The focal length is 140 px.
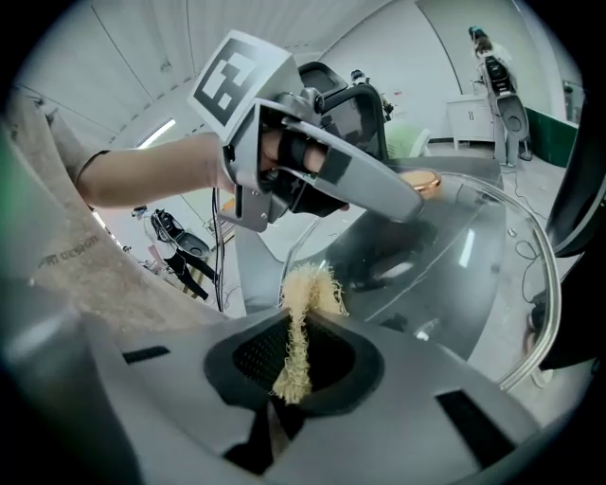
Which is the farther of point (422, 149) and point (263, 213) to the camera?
point (422, 149)

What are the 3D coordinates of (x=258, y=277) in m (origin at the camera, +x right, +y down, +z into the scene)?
(-0.080, 0.069, 0.244)

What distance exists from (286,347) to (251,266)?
209mm

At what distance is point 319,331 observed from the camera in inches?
3.29

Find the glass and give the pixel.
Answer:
(455,255)

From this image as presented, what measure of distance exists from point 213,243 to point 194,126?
120.05 inches

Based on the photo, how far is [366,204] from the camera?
0.084 meters

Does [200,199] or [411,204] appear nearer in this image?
[411,204]

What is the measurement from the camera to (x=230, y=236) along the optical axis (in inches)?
142.34

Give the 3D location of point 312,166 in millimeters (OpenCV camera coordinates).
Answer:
(6, -47, 87)

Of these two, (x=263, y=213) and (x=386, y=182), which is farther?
(x=263, y=213)

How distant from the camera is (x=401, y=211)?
0.264 feet

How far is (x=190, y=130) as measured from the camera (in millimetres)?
2384

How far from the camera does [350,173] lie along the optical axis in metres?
0.077

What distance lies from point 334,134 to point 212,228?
159.68 inches

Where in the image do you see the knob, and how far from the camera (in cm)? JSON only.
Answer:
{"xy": [422, 180], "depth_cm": 8.4}

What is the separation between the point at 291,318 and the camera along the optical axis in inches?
3.77

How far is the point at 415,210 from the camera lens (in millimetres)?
78

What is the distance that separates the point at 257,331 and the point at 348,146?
0.115m
